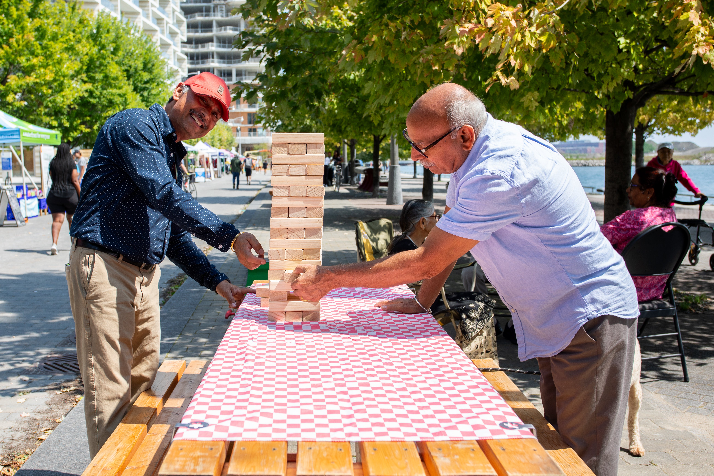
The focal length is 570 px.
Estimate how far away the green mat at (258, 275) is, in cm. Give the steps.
Edge pixels: (269, 262), (246, 286)
Real size ≈ 24.0 cm
Size in pixels = √((269 - 246)² + (286 - 262)²) = 33 px
Distance = focal length · real size / size in pixels = 570 · 24.0 / 33 = 414.5 cm
